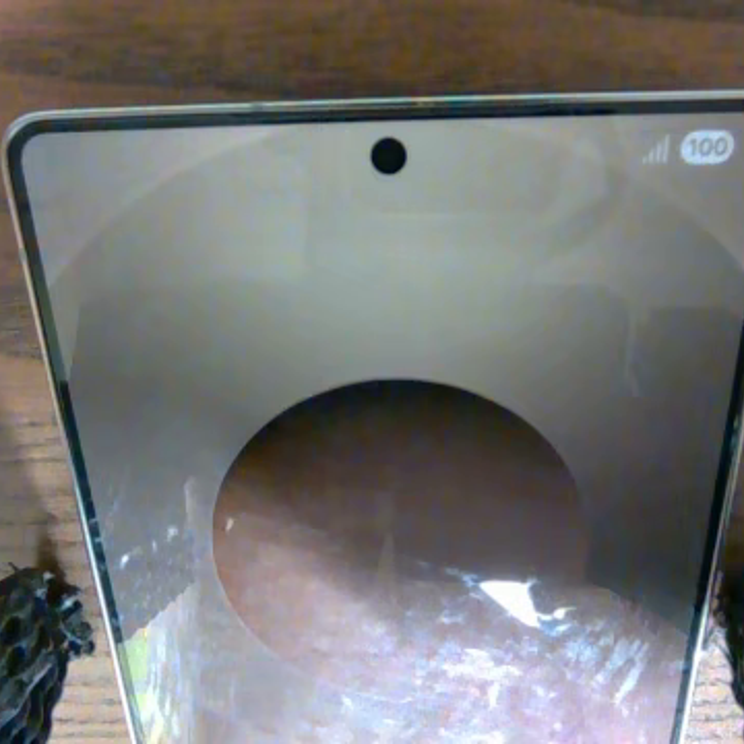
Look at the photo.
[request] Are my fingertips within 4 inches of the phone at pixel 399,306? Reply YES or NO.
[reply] YES
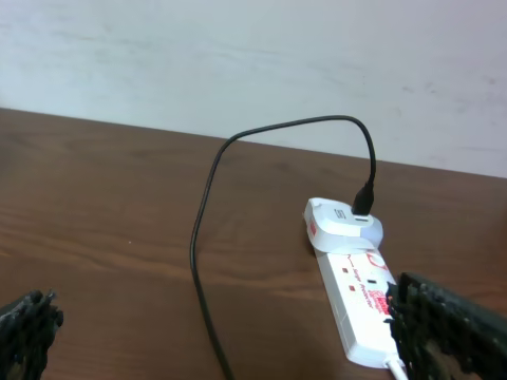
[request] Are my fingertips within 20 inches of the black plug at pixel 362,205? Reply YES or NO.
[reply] YES
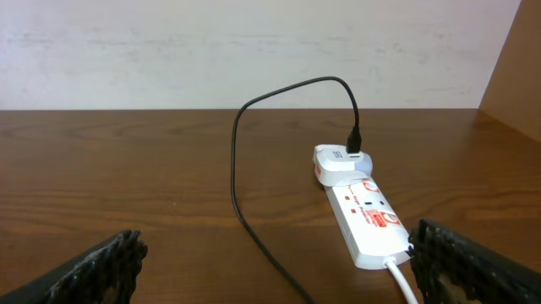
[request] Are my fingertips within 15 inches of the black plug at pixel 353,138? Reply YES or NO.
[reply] YES
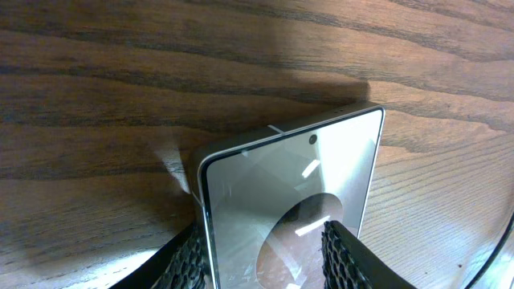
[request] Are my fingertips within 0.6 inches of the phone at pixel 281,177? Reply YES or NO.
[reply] NO
